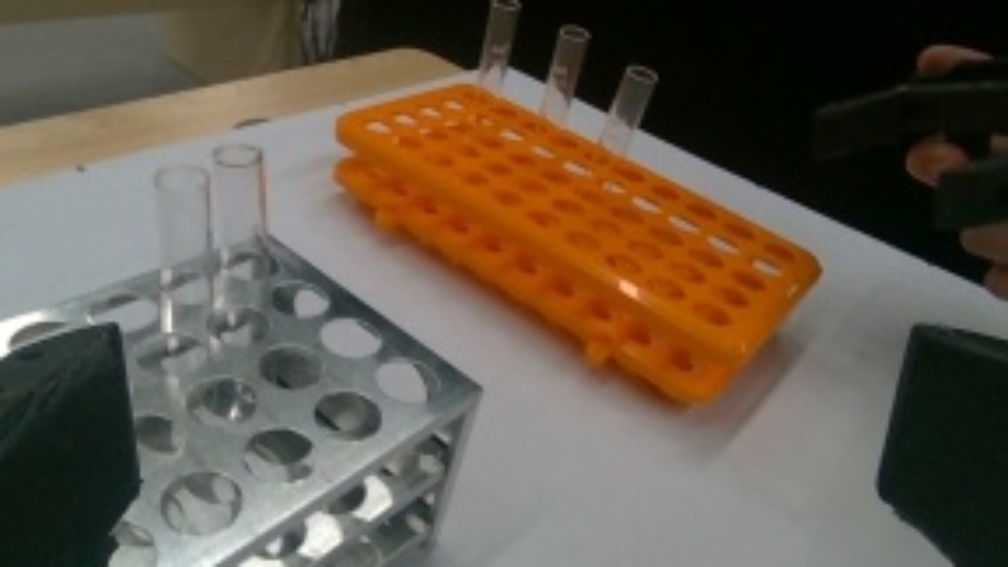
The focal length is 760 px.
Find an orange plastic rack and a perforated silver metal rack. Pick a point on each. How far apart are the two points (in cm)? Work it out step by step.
Orange plastic rack: at (645, 271), depth ~ 34.5 cm
Perforated silver metal rack: at (299, 411), depth ~ 20.3 cm
Difference in the image plane ~ 14.2 cm
Depth difference = 34.5 - 20.3 = 14.2 cm
Straight-line distance = sqrt(difference in the image plane**2 + depth difference**2) = sqrt(14.2**2 + 14.2**2) = 20.1 cm
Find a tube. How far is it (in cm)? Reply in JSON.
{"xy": [635, 89], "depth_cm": 34.7}
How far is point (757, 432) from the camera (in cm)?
34.7
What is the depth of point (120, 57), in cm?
214.7
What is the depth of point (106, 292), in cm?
22.6
